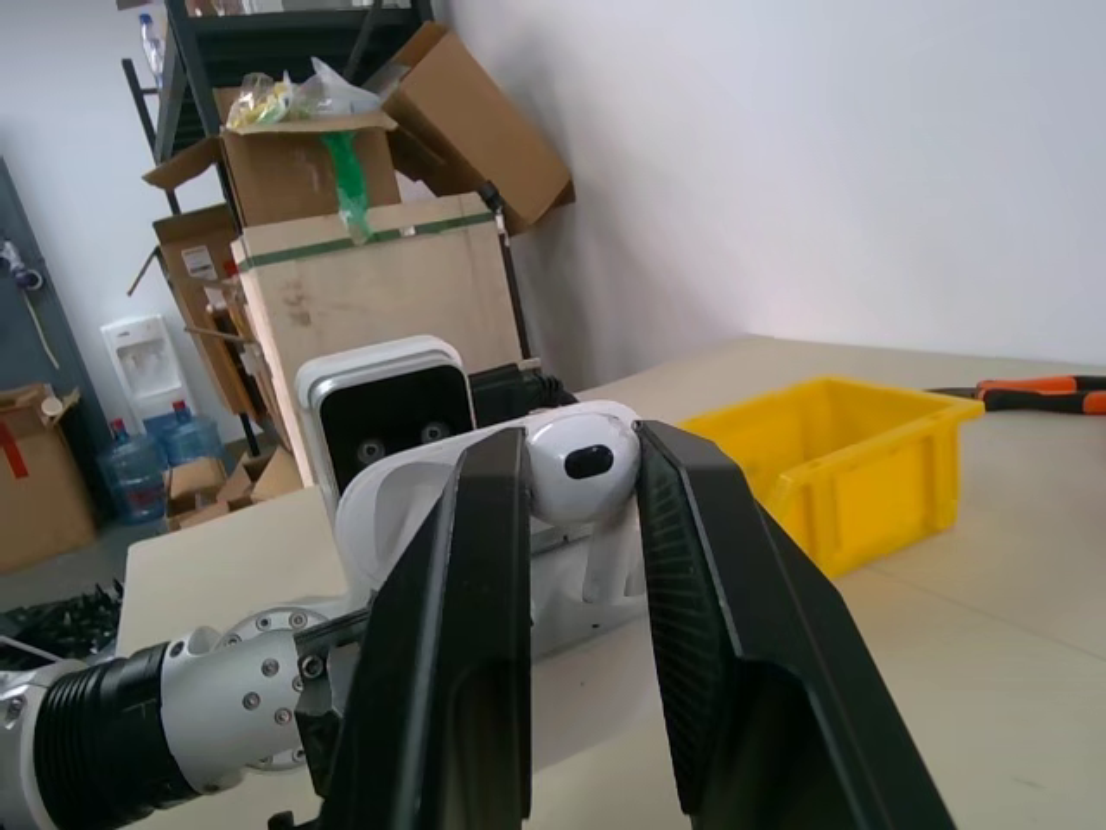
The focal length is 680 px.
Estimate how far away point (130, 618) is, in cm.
53.3
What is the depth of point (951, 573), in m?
0.383
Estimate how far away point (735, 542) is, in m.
0.067
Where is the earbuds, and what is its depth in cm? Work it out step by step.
Pixel: (583, 467)
Edge pixels: (581, 413), (587, 522)
Size in the image = sqrt((587 - 581)^2 + (522 - 413)^2) = 109 px
Actual size ≈ 1.5 cm
Distance = focal length * actual size / size in the image = 680 * 1.5 / 109 = 9.4 cm
